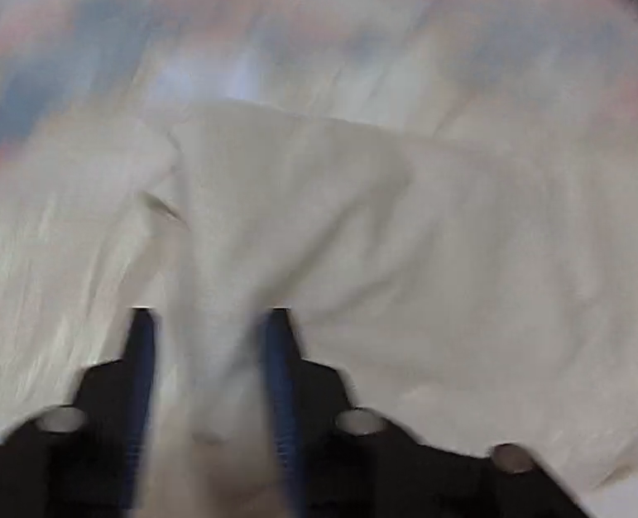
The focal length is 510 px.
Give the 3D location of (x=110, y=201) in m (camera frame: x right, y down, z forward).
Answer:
(-0.123, -0.033, 0.283)

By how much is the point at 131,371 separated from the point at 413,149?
28.6 centimetres

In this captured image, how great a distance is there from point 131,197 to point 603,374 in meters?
0.301

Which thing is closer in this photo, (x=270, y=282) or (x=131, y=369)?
(x=131, y=369)

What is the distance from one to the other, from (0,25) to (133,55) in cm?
15.9

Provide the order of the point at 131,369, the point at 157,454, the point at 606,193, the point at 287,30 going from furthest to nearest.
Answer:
1. the point at 287,30
2. the point at 606,193
3. the point at 157,454
4. the point at 131,369

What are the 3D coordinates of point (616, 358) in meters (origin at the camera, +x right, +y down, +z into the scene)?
(0.184, 0.064, 0.269)

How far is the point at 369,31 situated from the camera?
42.9 centimetres

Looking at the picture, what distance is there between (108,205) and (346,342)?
0.157 m

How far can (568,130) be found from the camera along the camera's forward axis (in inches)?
15.14

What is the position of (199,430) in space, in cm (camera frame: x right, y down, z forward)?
(-4.9, 7.7, 21.3)

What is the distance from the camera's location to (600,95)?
424 mm

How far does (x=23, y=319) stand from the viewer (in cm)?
23.0

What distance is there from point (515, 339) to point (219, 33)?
33.2cm

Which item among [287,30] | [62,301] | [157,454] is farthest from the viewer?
[287,30]

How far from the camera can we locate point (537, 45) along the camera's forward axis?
0.458 metres

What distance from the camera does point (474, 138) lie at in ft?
1.183

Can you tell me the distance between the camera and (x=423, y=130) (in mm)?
357

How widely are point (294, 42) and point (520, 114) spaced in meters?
0.200

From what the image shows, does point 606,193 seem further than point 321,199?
Yes

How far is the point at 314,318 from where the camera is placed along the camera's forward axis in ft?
0.857

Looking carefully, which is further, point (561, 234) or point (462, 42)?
point (462, 42)

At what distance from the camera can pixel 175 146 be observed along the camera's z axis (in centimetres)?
31.6
